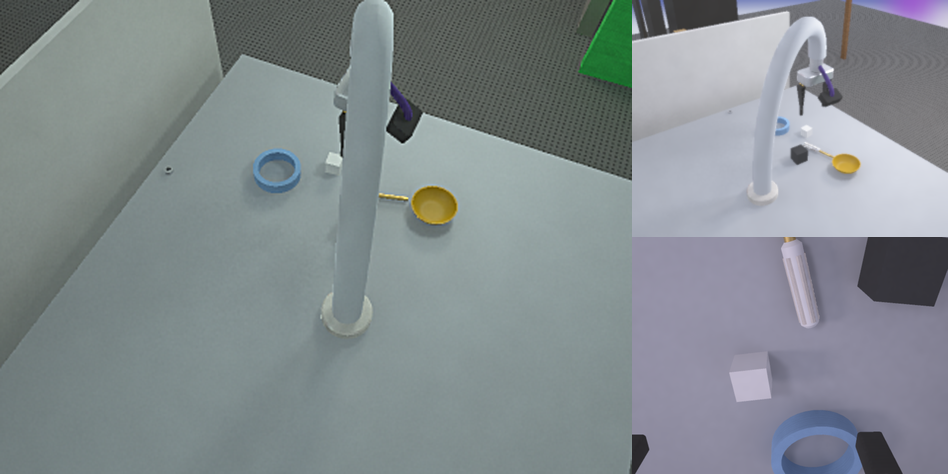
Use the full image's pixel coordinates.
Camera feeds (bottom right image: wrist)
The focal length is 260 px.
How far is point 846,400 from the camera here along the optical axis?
26.5 cm

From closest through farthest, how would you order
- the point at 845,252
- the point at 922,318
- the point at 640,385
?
the point at 845,252
the point at 922,318
the point at 640,385

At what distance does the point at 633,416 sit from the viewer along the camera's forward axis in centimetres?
26.5

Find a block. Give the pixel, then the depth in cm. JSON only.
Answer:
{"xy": [751, 376], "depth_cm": 21.2}

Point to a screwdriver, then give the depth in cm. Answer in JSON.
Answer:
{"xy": [799, 282], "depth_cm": 19.2}

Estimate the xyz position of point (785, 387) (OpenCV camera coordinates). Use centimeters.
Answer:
(-0.4, 3.1, 25.5)

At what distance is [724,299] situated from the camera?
0.695 ft

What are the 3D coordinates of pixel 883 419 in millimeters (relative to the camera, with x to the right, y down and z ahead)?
(99, 69, 279)

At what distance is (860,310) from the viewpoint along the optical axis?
22.1cm

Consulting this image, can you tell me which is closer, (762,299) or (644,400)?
(762,299)

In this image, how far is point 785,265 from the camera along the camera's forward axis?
0.193 meters

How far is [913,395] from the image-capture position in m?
0.265

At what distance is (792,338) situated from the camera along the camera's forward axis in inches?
9.08

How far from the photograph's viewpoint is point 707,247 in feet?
0.634

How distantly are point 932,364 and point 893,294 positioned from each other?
4.44 inches

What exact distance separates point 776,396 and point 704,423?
82 mm

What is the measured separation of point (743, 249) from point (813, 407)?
0.528 ft

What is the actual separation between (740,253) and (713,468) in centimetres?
23.9

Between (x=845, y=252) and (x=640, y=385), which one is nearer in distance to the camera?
(x=845, y=252)
